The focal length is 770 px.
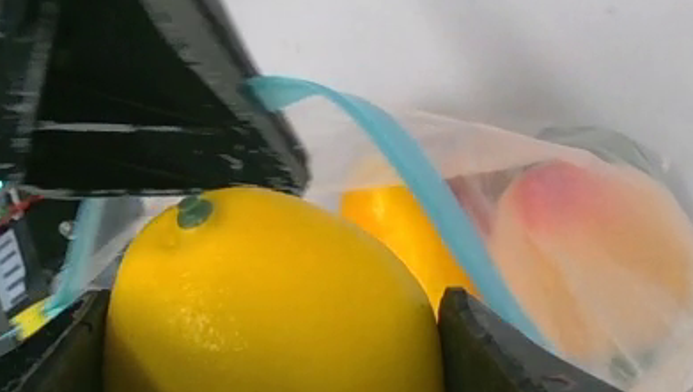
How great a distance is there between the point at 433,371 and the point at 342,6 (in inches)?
15.70

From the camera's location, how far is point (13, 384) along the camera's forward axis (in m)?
0.092

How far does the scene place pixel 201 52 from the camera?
0.169 meters

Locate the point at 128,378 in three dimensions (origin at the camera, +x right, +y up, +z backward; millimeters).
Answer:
(-36, -30, -122)

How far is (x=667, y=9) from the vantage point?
1.400 feet

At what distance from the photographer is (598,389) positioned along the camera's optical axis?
9.6 centimetres

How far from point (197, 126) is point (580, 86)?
0.981 feet

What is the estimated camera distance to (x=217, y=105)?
183 millimetres

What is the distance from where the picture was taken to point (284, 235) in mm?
129

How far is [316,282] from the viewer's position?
0.124 metres

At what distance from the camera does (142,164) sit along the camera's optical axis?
0.634ft

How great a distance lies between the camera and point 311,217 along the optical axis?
135 mm

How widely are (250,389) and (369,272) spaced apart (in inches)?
1.13

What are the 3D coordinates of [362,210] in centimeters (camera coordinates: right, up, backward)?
(0.5, -0.6, -29.3)

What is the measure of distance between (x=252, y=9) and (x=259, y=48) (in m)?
0.032

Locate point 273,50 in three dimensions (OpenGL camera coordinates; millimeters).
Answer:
(-50, 96, -510)

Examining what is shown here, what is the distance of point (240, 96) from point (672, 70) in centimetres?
31.0
